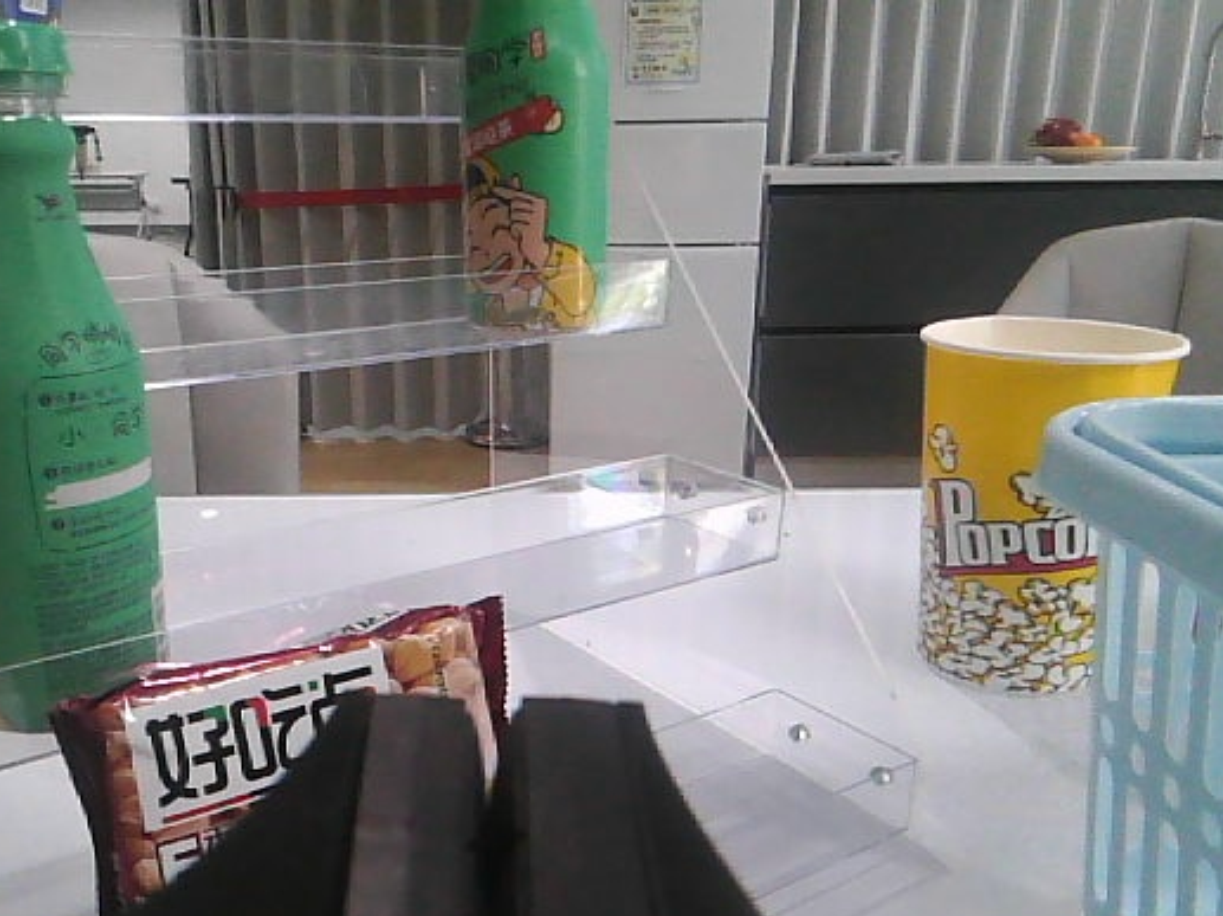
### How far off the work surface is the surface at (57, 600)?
Its height is 14.5 cm.

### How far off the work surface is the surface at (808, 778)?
Its height is 0.0 cm.

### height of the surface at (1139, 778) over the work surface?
Its height is 8.7 cm.

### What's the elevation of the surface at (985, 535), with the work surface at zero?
It's 8.6 cm up.

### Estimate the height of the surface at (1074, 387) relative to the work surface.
It's 16.3 cm up.

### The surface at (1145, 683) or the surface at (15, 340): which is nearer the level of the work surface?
The surface at (1145, 683) is lower.

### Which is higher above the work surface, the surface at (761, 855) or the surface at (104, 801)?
It's the surface at (104, 801).

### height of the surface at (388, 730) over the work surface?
It's 22.2 cm up.

